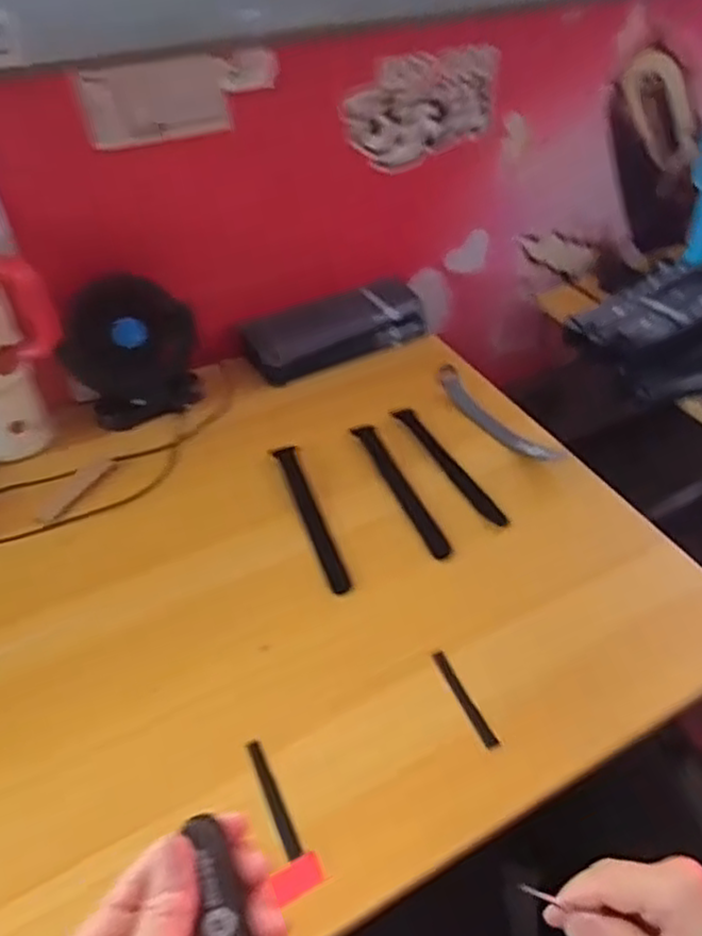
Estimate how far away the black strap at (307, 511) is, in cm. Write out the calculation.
Edge pixels: (282, 447), (345, 594)
Actual size ≈ 14.1 cm
Size in pixels = √((345 − 282)² + (594 − 447)²) = 160 px
Focal length ≈ 720 px
Distance from the camera = focal length × actual size ÷ size in pixels = 720 × 14.1 ÷ 160 = 63.5 cm
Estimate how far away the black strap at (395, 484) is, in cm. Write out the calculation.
Edge pixels: (359, 426), (446, 558)
Actual size ≈ 14.6 cm
Size in pixels = √((446 − 359)² + (558 − 426)²) = 158 px
Distance from the camera = focal length × actual size ÷ size in pixels = 720 × 14.6 ÷ 158 = 66.5 cm
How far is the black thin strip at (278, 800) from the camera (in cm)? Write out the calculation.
Edge pixels: (252, 740), (296, 859)
Actual size ≈ 8.1 cm
Size in pixels = √((296 − 252)² + (859 − 740)²) = 127 px
Distance from the camera = focal length × actual size ÷ size in pixels = 720 × 8.1 ÷ 127 = 45.9 cm
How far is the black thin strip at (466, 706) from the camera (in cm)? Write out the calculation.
Edge pixels: (434, 652), (494, 748)
Actual size ≈ 8.0 cm
Size in pixels = √((494 − 434)² + (748 − 652)²) = 113 px
Distance from the camera = focal length × actual size ÷ size in pixels = 720 × 8.0 ÷ 113 = 51.0 cm
